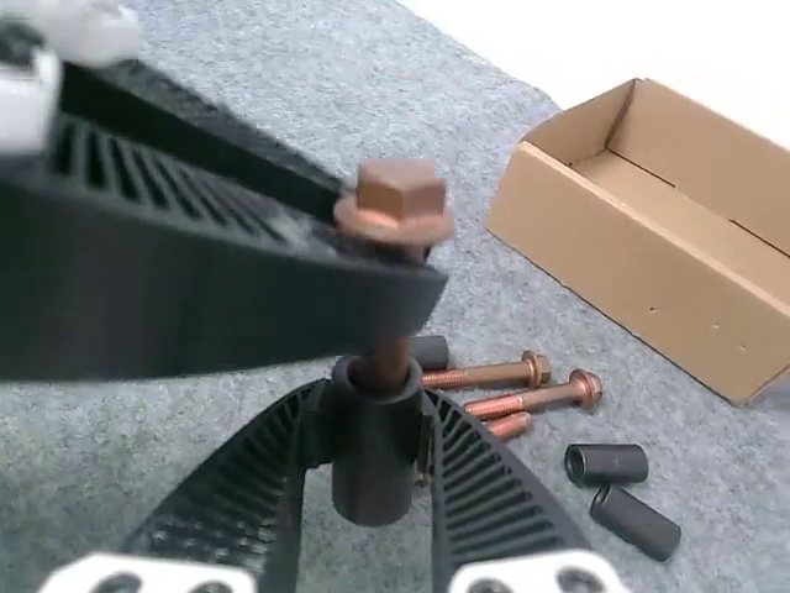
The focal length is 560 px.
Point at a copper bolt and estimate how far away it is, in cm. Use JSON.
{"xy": [583, 389], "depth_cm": 28.5}
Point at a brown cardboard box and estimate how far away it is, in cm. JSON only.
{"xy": [643, 198], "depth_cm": 43.8}
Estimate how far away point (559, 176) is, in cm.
31.8
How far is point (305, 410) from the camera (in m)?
0.113
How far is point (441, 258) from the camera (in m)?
0.345
